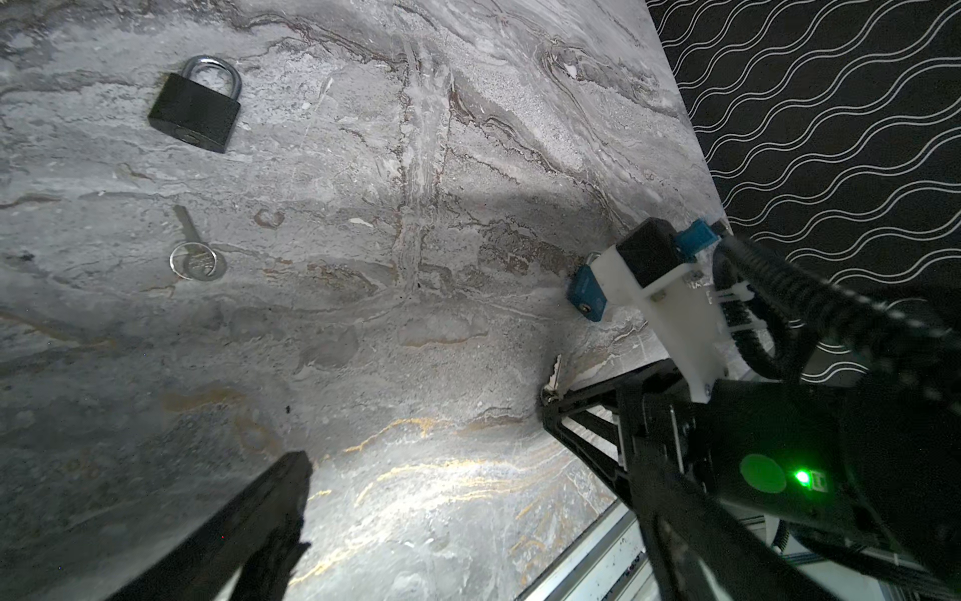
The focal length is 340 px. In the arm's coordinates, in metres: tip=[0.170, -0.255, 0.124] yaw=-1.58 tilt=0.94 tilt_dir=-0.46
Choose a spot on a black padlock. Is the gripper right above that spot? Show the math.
Black padlock: pixel (191, 113)
Where the gripper would land: (360, 445)
Error right in the image ≈ -0.105 m
Error up in the image ≈ 0.151 m
Image right, in the arm's axes = (cos(yaw), sin(yaw)) = (cos(-1.58), sin(-1.58)) = (-0.009, -1.000)
Image up, in the arm's axes = (-sin(yaw), cos(yaw)) = (1.000, -0.009)
Move = error right × image right + error up × image up = -0.105 × (-0.009, -1.000) + 0.151 × (1.000, -0.009) = (0.152, 0.104) m
New position = tip + move = (0.170, -0.255) + (0.152, 0.104) = (0.322, -0.151) m
Distance to move = √(0.152² + 0.104²) = 0.184 m
Lined up (within 0.02 m)? 0.184 ≥ 0.02, so no
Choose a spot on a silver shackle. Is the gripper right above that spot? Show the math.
Silver shackle: pixel (201, 61)
Where the gripper would land: (360, 445)
Error right in the image ≈ -0.111 m
Error up in the image ≈ 0.191 m
Image right, in the arm's axes = (cos(yaw), sin(yaw)) = (cos(-1.58), sin(-1.58)) = (-0.009, -1.000)
Image up, in the arm's axes = (-sin(yaw), cos(yaw)) = (1.000, -0.009)
Move = error right × image right + error up × image up = -0.111 × (-0.009, -1.000) + 0.191 × (1.000, -0.009) = (0.192, 0.109) m
New position = tip + move = (0.170, -0.255) + (0.192, 0.109) = (0.362, -0.146) m
Distance to move = √(0.192² + 0.109²) = 0.221 m
Lined up (within 0.02 m)? 0.221 ≥ 0.02, so no
